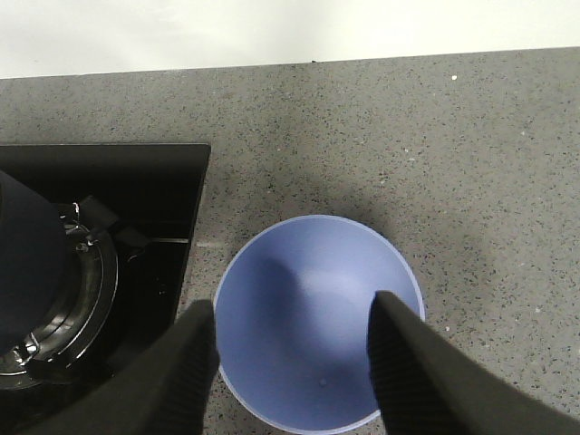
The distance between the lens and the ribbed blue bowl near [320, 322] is 365 millimetres.
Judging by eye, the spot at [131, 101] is 523 millimetres from the camera.
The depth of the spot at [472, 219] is 386 millimetres.
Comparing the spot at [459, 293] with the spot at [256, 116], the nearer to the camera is the spot at [459, 293].
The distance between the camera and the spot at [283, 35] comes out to 466 millimetres.
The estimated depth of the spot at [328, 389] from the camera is 322 millimetres.
